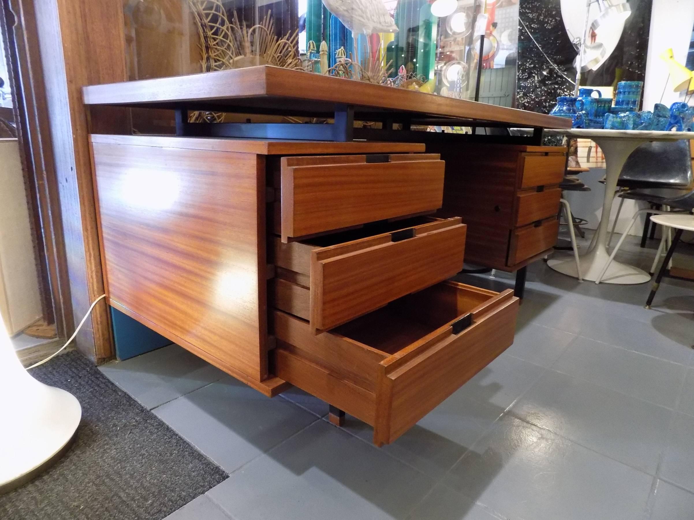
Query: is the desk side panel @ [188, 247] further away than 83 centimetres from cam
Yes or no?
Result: Yes.
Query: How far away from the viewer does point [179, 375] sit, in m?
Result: Maybe 1.568 metres.
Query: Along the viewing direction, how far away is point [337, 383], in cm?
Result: That's 107.2 centimetres.
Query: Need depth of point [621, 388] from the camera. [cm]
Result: It's roughly 160.4 centimetres from the lens.
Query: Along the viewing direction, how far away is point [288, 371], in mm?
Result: The depth is 1146 millimetres.
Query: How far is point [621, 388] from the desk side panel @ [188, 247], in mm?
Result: Straight line: 1195 millimetres.
